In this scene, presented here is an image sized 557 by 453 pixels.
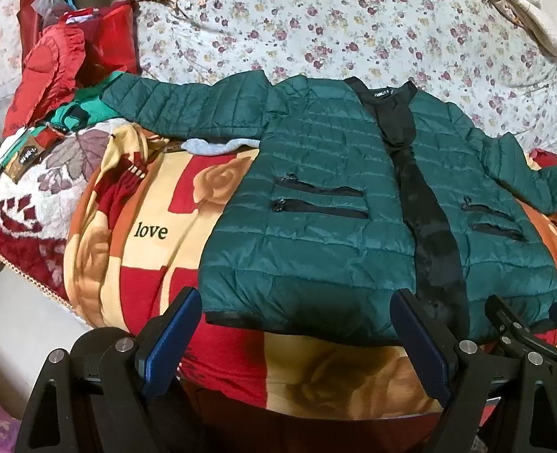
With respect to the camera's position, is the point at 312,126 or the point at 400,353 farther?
the point at 312,126

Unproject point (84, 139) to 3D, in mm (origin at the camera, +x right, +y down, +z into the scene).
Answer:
(-358, -155, 375)

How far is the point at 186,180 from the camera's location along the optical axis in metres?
0.389

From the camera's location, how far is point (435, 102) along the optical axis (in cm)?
45.1

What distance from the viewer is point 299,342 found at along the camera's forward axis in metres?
0.236

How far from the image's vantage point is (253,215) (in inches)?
10.52

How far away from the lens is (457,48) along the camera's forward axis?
44.4 centimetres

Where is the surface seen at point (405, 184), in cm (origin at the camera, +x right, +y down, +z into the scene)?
(16.7, -5.6, 32.3)

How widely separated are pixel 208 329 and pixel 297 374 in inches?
3.87

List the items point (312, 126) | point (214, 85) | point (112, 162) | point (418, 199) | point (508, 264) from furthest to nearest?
point (214, 85) → point (312, 126) → point (112, 162) → point (418, 199) → point (508, 264)

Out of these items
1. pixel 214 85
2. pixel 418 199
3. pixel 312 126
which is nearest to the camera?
pixel 418 199

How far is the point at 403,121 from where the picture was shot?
434mm

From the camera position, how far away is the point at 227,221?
0.265m

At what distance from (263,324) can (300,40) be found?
0.611 m

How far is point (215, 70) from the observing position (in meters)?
0.568

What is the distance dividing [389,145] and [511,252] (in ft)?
0.877

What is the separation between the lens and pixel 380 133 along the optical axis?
430 mm

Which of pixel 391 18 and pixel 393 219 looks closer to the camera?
pixel 393 219

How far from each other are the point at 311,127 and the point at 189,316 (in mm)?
391

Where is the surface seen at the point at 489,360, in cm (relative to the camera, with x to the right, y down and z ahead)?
(6.4, 4.2, 5.5)

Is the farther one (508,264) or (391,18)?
(391,18)

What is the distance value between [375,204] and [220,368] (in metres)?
0.245

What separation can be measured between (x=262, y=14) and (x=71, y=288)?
2.270ft
